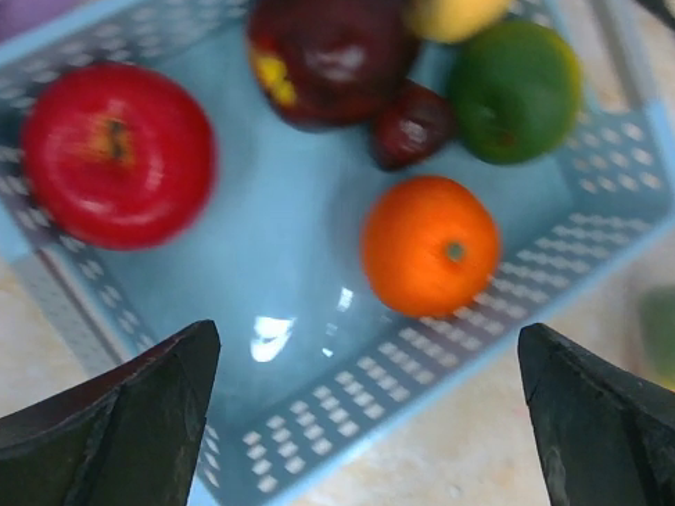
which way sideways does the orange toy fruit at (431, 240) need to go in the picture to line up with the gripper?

left

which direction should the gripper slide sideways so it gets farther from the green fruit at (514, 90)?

left

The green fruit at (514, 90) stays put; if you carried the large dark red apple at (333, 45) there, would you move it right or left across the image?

right

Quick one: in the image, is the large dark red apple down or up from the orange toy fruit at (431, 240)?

up

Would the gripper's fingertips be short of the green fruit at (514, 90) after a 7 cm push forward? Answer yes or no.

yes

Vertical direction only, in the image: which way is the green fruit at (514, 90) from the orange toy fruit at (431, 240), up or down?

up

